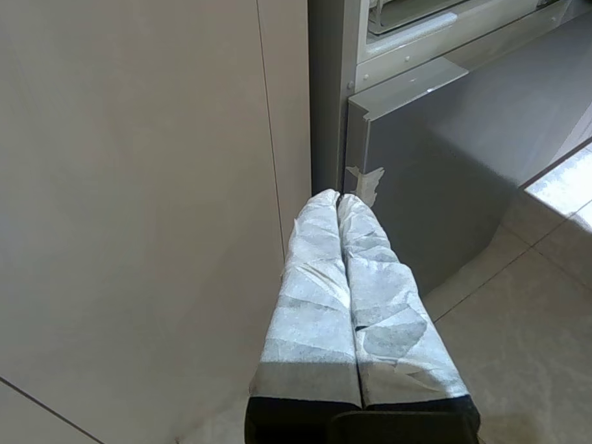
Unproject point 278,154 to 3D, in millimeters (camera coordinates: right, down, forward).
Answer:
(-26, -98, 616)

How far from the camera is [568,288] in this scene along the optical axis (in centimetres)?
129.7

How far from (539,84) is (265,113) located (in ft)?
1.878

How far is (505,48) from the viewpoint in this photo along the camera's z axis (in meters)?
0.669

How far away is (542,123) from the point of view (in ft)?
3.137

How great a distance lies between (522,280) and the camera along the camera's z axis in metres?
1.318

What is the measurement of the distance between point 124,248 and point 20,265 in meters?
0.115

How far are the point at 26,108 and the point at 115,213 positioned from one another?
6.23 inches

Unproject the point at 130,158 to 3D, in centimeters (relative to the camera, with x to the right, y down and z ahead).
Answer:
(-18.1, -7.0, 47.1)

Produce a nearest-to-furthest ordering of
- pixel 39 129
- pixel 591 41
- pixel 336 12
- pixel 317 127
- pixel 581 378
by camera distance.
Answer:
1. pixel 39 129
2. pixel 336 12
3. pixel 317 127
4. pixel 591 41
5. pixel 581 378

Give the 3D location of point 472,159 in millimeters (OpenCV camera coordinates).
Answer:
(342, -123, 832)

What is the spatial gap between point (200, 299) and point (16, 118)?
422 mm

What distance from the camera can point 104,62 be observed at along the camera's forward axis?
38.9cm

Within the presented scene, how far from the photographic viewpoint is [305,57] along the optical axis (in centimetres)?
53.6

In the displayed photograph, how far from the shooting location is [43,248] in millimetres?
475

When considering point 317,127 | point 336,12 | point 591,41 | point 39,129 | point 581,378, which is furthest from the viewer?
point 581,378

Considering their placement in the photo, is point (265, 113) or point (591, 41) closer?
point (265, 113)

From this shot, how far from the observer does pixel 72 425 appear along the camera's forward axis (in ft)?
2.446

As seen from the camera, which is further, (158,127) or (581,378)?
(581,378)

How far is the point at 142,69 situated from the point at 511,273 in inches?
49.93

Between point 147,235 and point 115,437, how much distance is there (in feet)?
1.825

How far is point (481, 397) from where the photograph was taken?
1118 millimetres

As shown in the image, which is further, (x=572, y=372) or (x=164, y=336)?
(x=572, y=372)
